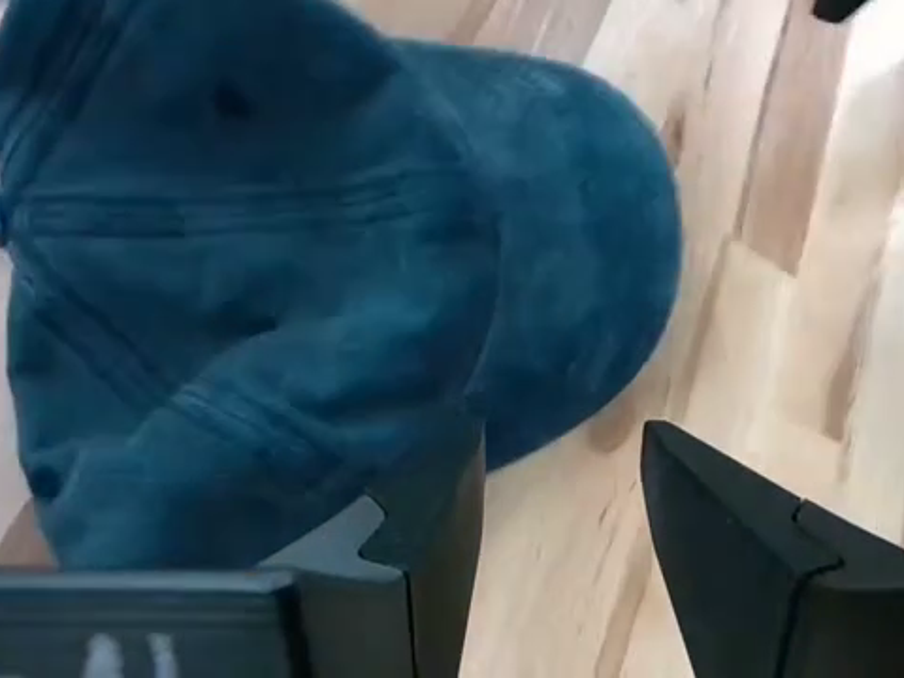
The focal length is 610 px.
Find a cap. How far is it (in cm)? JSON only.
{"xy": [290, 264], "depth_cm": 15.4}
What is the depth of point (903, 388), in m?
0.292
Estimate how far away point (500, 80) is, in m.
0.194
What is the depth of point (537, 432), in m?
0.187
